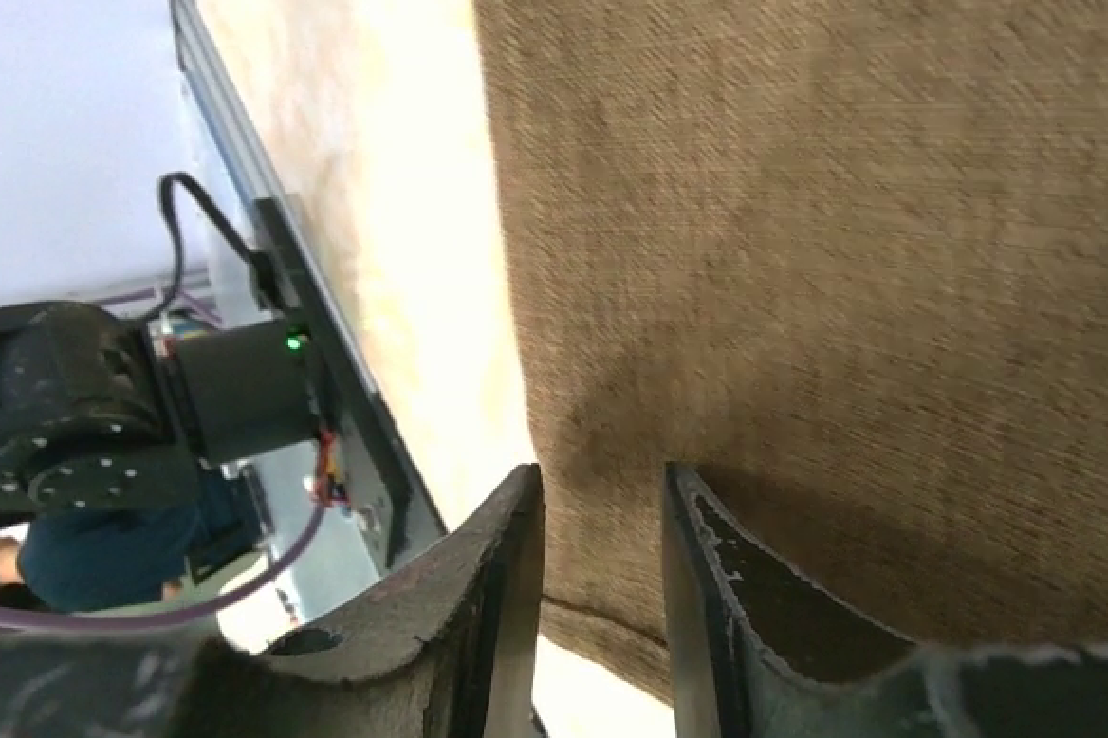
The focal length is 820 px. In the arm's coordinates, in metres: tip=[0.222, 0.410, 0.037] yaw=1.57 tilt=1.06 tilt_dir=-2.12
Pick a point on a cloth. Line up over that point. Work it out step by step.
Cloth: at (962, 171)
Spot straight below the gripper: (630, 469)
Error right in the picture: about 0.052 m
Error up in the picture: about 0.061 m
Picture right, in the arm's axes = (cos(yaw), sin(yaw)) = (cos(1.57), sin(1.57)) = (0.001, 1.000)
Picture up, in the arm's axes = (-sin(yaw), cos(yaw)) = (-1.000, 0.001)
Move = error right * picture right + error up * picture up = 0.052 * (0.001, 1.000) + 0.061 * (-1.000, 0.001) = (-0.061, 0.052) m
Goal = tip + move = (0.222, 0.410) + (-0.061, 0.052) = (0.161, 0.462) m
Distance to move = sqrt((-0.061)^2 + 0.052^2) = 0.080 m
Lined up to begin with (within 0.02 m)? 0.080 >= 0.02, so no
